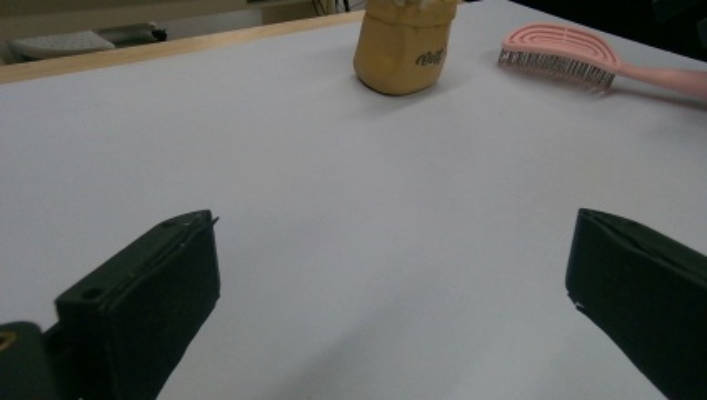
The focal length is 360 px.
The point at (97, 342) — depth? approx. 5.4 cm
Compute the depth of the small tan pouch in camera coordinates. approx. 29.5 cm
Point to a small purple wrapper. not in the image
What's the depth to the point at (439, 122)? approx. 29.8 cm
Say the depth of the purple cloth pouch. can't see any purple cloth pouch
